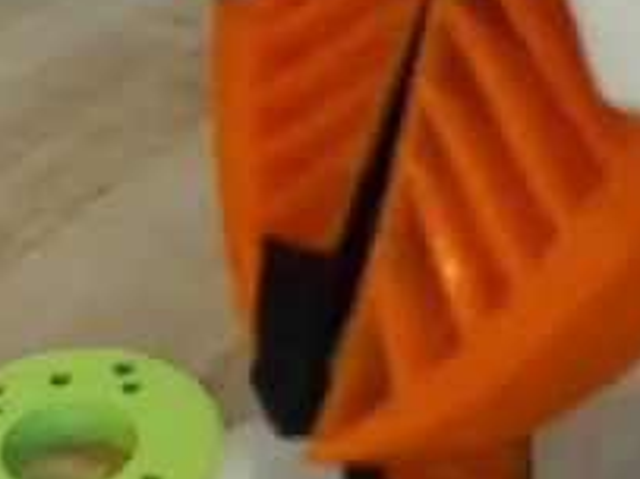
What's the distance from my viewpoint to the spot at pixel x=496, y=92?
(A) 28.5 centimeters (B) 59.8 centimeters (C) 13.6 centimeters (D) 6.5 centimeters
(C)
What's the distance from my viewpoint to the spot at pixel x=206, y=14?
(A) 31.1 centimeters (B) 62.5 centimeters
(B)
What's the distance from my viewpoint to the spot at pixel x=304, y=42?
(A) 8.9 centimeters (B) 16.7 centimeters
(B)
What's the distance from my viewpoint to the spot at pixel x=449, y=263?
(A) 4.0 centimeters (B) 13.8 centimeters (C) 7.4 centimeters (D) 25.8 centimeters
(B)
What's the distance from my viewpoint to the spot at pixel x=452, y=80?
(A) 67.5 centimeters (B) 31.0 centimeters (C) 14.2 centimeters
(C)
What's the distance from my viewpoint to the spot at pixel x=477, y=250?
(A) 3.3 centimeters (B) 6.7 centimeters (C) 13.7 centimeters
(C)
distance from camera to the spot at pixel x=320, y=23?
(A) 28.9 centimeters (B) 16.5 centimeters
(B)
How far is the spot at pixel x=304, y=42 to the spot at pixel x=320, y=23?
0.4 centimeters
